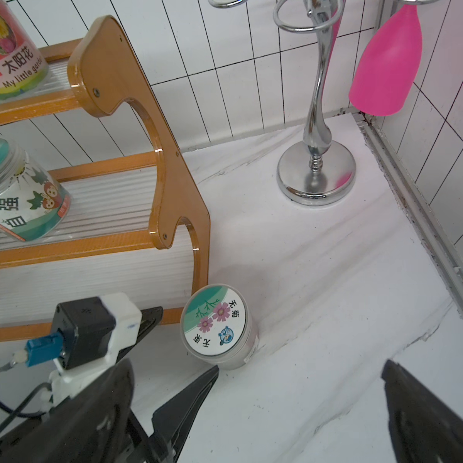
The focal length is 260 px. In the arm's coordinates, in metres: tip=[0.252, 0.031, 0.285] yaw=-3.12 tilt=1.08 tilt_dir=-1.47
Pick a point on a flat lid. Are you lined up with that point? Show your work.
Flat lid: at (215, 321)
Going straight down, the gripper lands at: (289, 413)
Offset right in the picture ~ -0.077 m
Offset up in the picture ~ 0.080 m
Picture right, in the arm's axes = (cos(yaw), sin(yaw)) = (cos(-3.12), sin(-3.12)) = (-1.000, -0.022)
Picture up, in the arm's axes = (-sin(yaw), cos(yaw)) = (0.022, -1.000)
Move = offset right * picture right + offset up * picture up = -0.077 * (-1.000, -0.022) + 0.080 * (0.022, -1.000) = (0.079, -0.078) m
Target = tip + move = (0.252, 0.031) + (0.079, -0.078) = (0.331, -0.047) m
Length of the move = sqrt(0.079**2 + (-0.078)**2) = 0.111 m
Lined up (within 0.02 m)? 0.111 >= 0.02, so no
